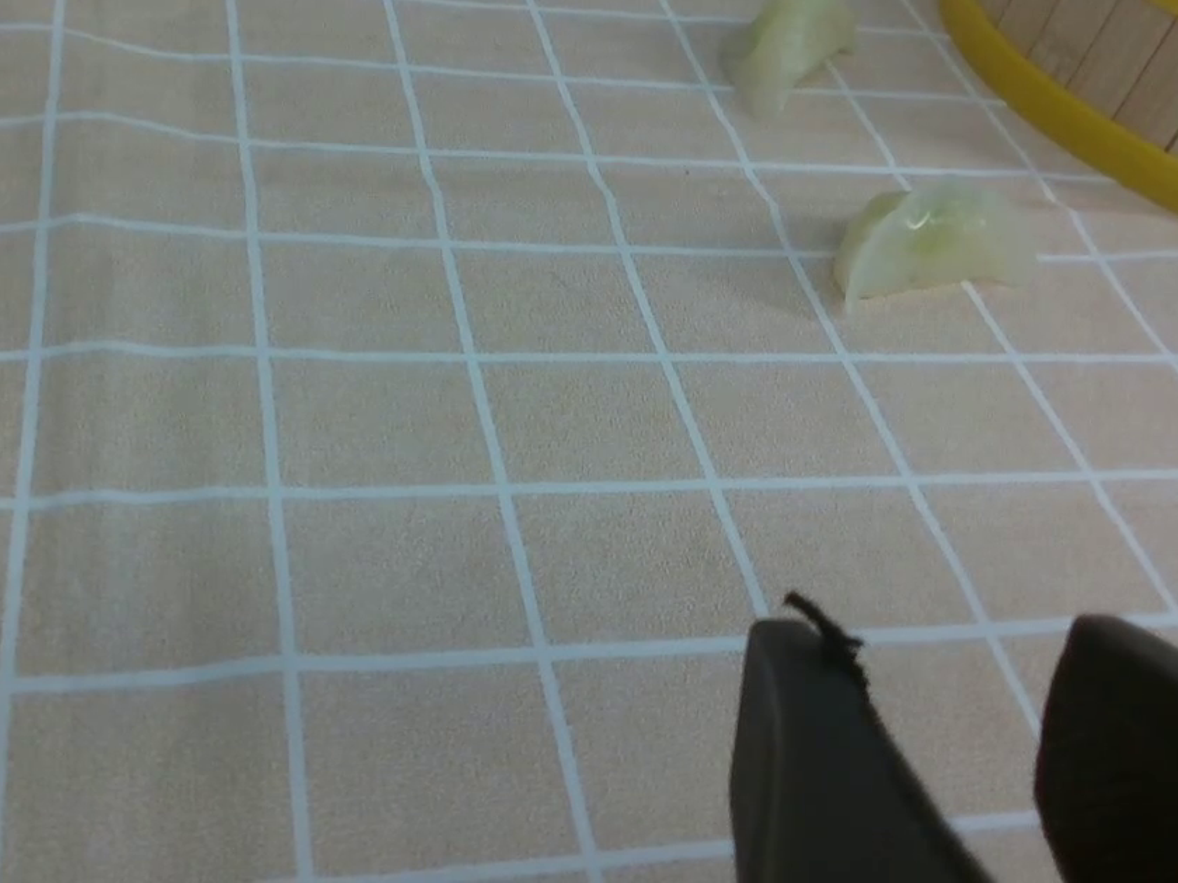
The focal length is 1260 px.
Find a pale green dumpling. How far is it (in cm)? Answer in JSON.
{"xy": [804, 30], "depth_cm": 42.8}
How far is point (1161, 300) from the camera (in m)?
0.370
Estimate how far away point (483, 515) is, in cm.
26.1
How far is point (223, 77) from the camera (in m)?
0.355
